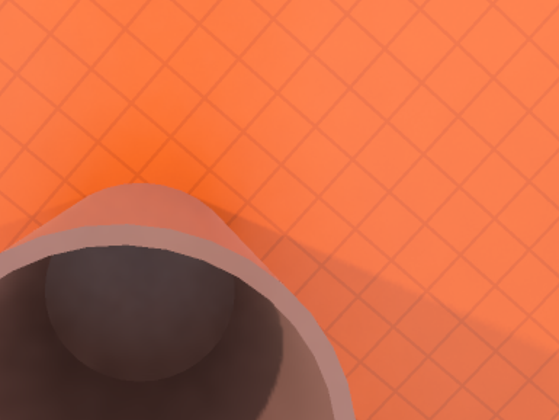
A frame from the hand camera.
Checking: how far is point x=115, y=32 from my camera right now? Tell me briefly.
Somewhere near 8.2 inches.
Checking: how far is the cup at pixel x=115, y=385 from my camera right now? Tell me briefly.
Somewhere near 8.6 inches.
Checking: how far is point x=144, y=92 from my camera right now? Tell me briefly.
Somewhere near 8.3 inches.
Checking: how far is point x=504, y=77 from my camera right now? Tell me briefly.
Somewhere near 8.6 inches.
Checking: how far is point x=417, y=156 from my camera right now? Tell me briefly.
Somewhere near 8.7 inches.
